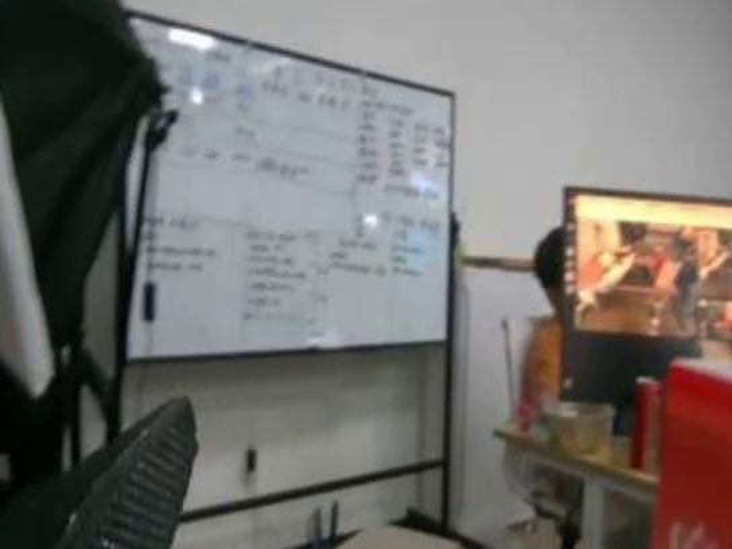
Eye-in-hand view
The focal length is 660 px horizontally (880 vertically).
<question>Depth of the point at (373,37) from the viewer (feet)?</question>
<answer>It's 9 feet away.</answer>
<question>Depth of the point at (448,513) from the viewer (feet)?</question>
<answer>It's 10 feet away.</answer>
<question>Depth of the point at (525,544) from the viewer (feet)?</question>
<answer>It's 10 feet away.</answer>
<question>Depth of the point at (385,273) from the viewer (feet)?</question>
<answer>It's 9 feet away.</answer>
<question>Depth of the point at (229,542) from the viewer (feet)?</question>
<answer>It's 9 feet away.</answer>
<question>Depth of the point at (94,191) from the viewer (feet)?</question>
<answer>It's 3 feet away.</answer>
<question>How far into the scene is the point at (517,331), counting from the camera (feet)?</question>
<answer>It's about 8 feet away.</answer>
